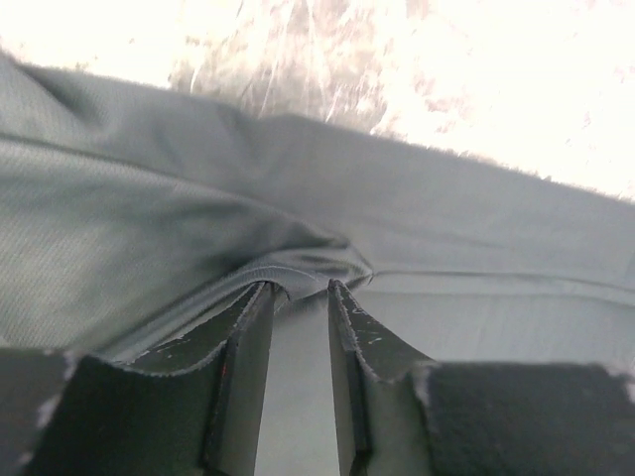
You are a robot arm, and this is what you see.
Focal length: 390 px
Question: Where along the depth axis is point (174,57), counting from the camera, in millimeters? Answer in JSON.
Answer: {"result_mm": 141}

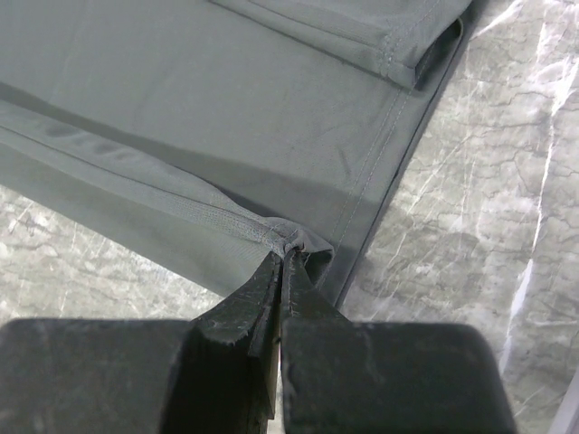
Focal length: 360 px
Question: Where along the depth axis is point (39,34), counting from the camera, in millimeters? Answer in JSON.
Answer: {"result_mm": 275}

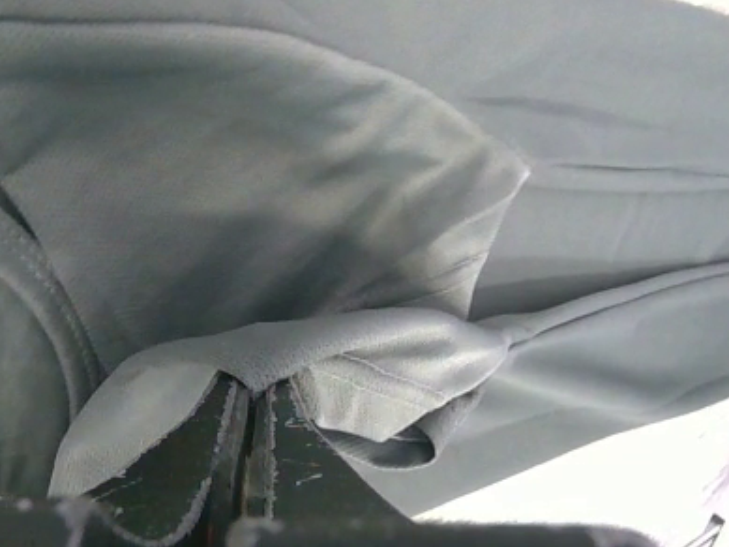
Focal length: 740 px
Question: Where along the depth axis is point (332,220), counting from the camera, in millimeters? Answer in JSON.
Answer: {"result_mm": 226}

